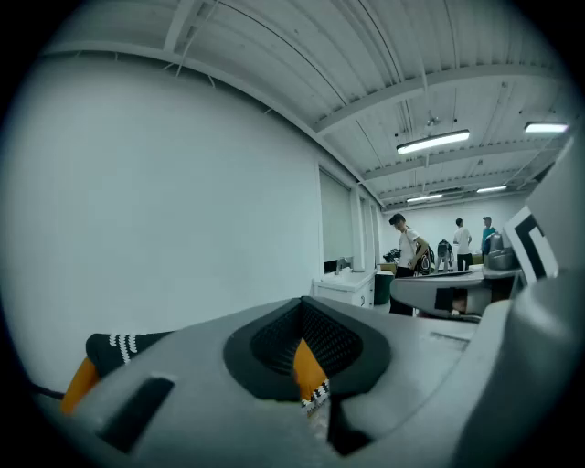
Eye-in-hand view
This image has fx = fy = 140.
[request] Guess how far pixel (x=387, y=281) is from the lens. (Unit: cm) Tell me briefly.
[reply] Looks like 205.1 centimeters.
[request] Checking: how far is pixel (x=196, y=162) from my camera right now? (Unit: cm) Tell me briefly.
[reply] Approximately 76.2 centimeters.
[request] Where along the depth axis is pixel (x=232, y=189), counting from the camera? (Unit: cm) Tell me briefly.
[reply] Maybe 94.8 centimeters.
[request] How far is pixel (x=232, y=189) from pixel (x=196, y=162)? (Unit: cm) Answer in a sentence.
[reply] That's roughly 31.7 centimeters.
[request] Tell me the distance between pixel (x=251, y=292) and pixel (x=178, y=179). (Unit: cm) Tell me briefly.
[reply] Close to 93.4 centimeters.
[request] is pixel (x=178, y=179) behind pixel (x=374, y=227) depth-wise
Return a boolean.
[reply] False
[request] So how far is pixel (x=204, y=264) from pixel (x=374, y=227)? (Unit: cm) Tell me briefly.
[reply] approx 463.2 centimeters
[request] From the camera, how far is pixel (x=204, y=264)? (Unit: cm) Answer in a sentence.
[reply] It's about 77.5 centimeters away.
